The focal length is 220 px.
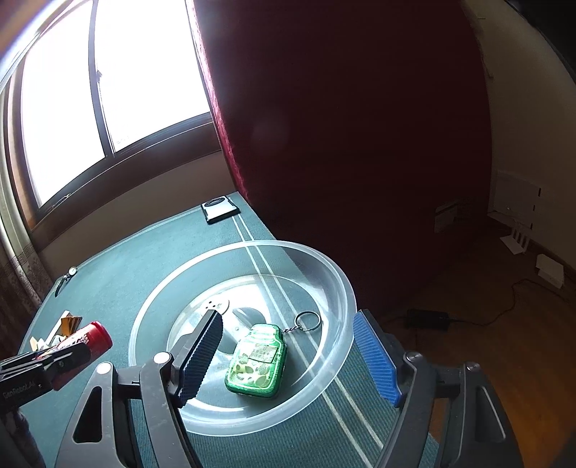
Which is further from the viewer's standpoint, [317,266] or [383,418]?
[317,266]

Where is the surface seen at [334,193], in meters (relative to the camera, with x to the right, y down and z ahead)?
(0.133, -0.174, 0.616)

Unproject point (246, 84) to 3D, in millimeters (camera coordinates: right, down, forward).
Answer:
(-100, -402, 410)

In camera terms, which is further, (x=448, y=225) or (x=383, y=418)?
(x=448, y=225)

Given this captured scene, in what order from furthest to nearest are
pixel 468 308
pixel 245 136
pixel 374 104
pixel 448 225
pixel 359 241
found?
pixel 448 225 → pixel 468 308 → pixel 359 241 → pixel 374 104 → pixel 245 136

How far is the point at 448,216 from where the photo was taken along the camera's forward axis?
0.90m

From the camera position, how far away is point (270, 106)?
1.494 feet

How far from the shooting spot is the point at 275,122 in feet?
1.56

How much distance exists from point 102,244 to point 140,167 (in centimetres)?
34.5

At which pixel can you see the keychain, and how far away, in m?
(257, 362), 0.155 m

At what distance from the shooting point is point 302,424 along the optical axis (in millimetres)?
125

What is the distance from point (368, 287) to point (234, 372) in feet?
2.55

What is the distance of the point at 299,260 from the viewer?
0.873 feet

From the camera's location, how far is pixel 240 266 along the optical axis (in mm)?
301

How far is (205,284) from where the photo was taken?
0.897 ft

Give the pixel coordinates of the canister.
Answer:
(88, 338)

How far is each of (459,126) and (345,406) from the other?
4.093 ft

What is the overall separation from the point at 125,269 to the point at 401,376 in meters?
0.49

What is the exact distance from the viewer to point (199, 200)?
73.6 cm

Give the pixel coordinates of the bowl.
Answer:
(324, 263)
